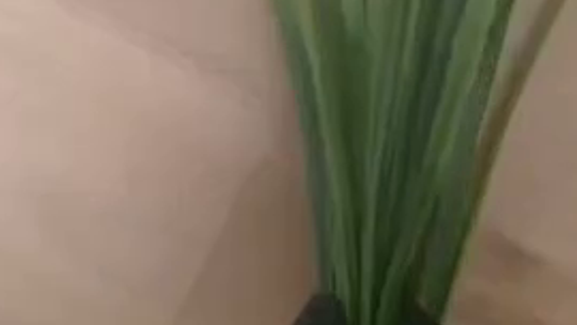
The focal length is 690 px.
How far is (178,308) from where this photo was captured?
10.8cm

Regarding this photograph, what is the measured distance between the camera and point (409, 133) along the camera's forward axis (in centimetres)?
11.0

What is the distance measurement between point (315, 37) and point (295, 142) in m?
0.02

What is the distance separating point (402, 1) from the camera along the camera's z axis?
0.366 feet

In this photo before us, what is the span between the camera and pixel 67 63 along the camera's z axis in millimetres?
109

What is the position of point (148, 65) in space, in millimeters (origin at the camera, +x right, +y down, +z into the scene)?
(-22, -15, 110)

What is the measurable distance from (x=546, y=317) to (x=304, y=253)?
0.139 ft

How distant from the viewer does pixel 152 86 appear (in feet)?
0.36

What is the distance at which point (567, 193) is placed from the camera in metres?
0.12

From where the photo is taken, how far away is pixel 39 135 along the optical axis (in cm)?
10.8

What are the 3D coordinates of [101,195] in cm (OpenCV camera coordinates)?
(-2.9, 0.5, 10.8)

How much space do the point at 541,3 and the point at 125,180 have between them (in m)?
0.07

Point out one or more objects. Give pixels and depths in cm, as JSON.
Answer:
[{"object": "yellow flowers", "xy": [390, 54], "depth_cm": 11.1}]

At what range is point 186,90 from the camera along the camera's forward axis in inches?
4.33
